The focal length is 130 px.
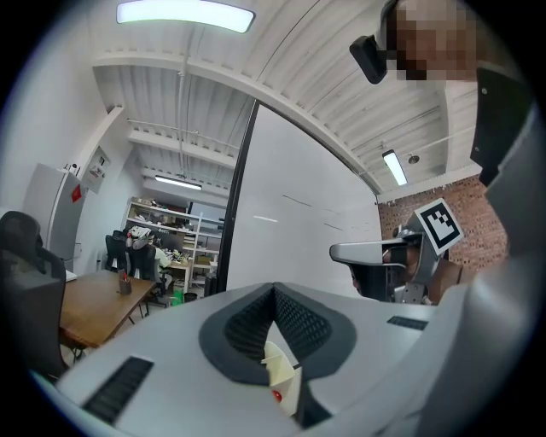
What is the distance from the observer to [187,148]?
2236 millimetres

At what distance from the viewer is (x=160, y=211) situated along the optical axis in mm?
3118

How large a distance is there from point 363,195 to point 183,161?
12.778 feet

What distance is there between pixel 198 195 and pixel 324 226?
4845 mm

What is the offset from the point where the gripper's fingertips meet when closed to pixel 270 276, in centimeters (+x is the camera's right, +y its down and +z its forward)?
(-1.5, 10.3, 21.6)

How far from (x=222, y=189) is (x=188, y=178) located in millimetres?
1225

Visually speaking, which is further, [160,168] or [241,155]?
[160,168]

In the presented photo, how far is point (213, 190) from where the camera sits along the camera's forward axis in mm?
4233

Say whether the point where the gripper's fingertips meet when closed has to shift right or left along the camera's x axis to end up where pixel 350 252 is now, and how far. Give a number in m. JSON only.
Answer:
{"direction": "right", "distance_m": 0.092}

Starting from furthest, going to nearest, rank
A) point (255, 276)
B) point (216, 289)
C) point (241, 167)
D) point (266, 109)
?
point (266, 109) > point (241, 167) > point (255, 276) > point (216, 289)

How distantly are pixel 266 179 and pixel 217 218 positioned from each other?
5476mm

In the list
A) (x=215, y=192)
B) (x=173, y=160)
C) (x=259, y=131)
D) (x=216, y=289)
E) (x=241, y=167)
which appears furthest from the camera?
(x=215, y=192)

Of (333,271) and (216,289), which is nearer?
(216,289)

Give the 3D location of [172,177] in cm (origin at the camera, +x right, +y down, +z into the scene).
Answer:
(-335.6, -135.2, 355.7)

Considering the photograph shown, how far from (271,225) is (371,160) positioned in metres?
3.297

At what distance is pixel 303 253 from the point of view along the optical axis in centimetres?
40.5

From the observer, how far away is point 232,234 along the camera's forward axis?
0.960 feet

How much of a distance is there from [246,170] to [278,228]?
0.189 m

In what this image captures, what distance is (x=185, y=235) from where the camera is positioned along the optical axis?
336.6 cm

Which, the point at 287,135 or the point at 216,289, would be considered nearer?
the point at 216,289

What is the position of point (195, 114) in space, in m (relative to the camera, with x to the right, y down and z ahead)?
(-1.305, -1.732, 1.628)

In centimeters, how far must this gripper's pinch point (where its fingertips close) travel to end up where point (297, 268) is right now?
29.6

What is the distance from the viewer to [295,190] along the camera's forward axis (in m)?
0.439

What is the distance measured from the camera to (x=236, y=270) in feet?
0.919

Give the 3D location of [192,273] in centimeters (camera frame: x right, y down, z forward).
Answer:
(-231.6, 160.6, 316.3)

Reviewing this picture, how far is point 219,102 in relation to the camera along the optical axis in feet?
4.831

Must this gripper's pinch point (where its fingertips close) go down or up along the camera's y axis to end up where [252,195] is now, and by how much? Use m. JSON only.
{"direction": "up", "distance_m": 0.114}
